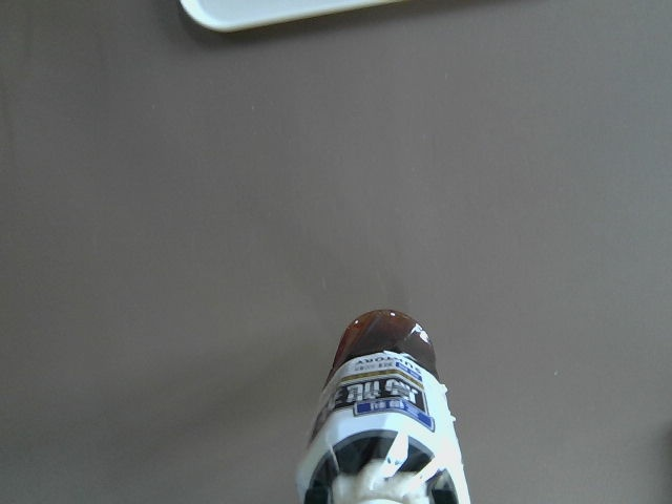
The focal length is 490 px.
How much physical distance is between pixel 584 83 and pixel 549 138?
0.133 feet

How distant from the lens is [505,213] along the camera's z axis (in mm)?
334

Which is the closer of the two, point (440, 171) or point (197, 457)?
point (440, 171)

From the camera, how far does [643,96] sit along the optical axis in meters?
0.316

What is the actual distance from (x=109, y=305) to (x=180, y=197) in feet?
0.333

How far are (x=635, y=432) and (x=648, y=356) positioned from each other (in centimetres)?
5.6

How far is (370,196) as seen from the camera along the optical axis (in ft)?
1.123

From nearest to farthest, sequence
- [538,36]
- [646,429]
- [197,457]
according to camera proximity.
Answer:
[538,36], [646,429], [197,457]

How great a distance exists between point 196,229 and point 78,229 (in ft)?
0.306

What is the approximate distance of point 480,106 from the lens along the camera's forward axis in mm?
327

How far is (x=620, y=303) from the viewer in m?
0.334

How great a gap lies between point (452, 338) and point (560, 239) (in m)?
0.101

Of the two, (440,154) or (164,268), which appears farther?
(164,268)

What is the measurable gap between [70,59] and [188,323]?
8.32 inches

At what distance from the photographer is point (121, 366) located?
1.242 feet

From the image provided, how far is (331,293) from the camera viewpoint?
0.354 metres

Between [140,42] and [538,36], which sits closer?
[538,36]

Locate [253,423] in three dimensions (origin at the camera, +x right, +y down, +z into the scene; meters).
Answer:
(-0.064, 0.133, 0.373)

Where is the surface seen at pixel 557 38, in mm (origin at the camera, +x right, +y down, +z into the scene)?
(144, -139, 317)

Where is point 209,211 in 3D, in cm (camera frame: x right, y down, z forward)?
(-9.4, -2.8, 35.5)

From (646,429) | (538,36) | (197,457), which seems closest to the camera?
(538,36)

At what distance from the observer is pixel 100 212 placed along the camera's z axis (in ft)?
1.195

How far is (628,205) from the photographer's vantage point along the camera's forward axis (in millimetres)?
325
